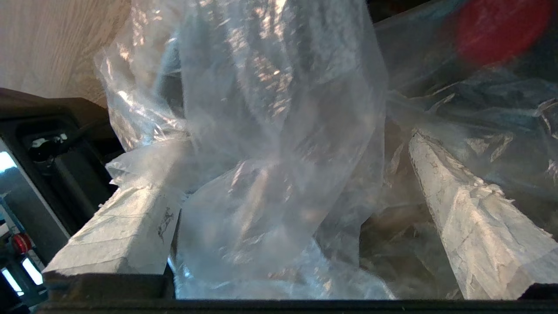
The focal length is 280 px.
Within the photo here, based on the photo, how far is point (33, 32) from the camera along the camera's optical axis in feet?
2.044

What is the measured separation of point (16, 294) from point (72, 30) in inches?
19.24

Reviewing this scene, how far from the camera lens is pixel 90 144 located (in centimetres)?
36.7

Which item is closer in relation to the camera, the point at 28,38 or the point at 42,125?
the point at 42,125

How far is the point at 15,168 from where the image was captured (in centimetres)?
31.1

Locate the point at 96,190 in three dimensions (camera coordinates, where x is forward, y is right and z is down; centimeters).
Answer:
(33.7, -22.0, 3.9)

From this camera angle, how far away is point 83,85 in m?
0.602

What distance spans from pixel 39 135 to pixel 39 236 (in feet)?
0.398

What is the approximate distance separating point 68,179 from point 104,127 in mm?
105

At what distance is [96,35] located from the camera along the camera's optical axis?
1.786 feet

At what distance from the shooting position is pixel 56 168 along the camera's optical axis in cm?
32.6

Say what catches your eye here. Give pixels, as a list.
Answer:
- trash bag [270,87]

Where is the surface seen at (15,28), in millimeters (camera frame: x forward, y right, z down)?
(646, -609, -300)

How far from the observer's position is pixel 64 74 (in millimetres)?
620

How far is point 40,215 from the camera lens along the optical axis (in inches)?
12.55

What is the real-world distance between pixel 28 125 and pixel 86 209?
0.122 metres
